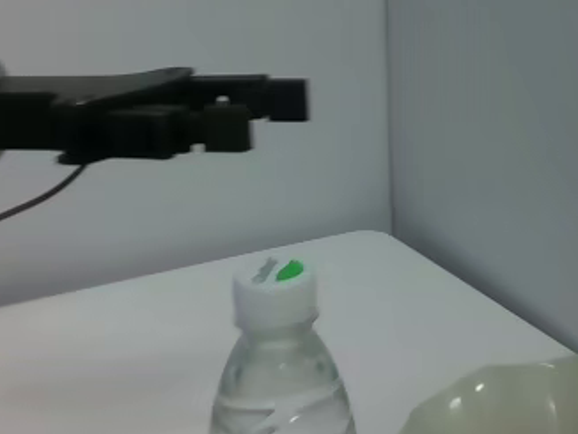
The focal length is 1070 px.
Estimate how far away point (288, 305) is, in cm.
39.7
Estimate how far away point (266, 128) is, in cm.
91.4
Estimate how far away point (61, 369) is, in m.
0.72
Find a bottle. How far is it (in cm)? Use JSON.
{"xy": [284, 415], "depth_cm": 40.9}
